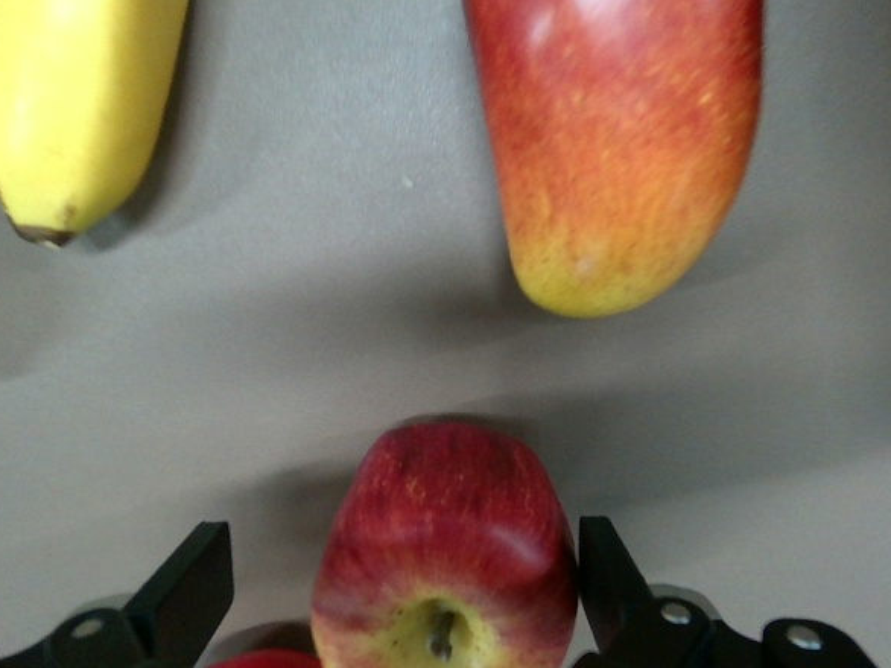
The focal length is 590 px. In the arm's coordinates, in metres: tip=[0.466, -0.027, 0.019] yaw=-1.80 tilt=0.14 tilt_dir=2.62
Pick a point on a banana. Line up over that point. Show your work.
Banana: at (84, 14)
Where the gripper would land: (408, 532)
Offset right in the picture ≈ -0.068 m
Offset up in the picture ≈ 0.134 m
Picture right, in the arm's axes = (cos(yaw), sin(yaw)) = (cos(-1.80), sin(-1.80)) = (-0.227, -0.974)
Picture up, in the arm's axes = (-sin(yaw), cos(yaw)) = (0.974, -0.227)
Move = offset right × picture right + offset up × picture up = -0.068 × (-0.227, -0.974) + 0.134 × (0.974, -0.227) = (0.146, 0.036) m
New position = tip + move = (0.466, -0.027) + (0.146, 0.036) = (0.612, 0.009) m
Distance to move = √(0.146² + 0.036²) = 0.150 m
Lined up before moving (within 0.02 m)? 0.150 ≥ 0.02, so no
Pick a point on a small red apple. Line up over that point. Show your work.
Small red apple: at (449, 565)
Where the gripper would land: (408, 532)
Offset right in the picture ≈ 0.012 m
Offset up in the picture ≈ 0.015 m, after correcting for the viewing angle (in raw pixels, the point is below the landing spot)
Picture right, in the arm's axes = (cos(yaw), sin(yaw)) = (cos(-1.80), sin(-1.80)) = (-0.227, -0.974)
Picture up, in the arm's axes = (-sin(yaw), cos(yaw)) = (0.974, -0.227)
Move = offset right × picture right + offset up × picture up = 0.012 × (-0.227, -0.974) + 0.015 × (0.974, -0.227) = (0.012, -0.015) m
New position = tip + move = (0.466, -0.027) + (0.012, -0.015) = (0.478, -0.042) m
Distance to move = √(0.012² + (-0.015)²) = 0.019 m
Lined up before moving (within 0.02 m)? 0.019 < 0.02, so yes
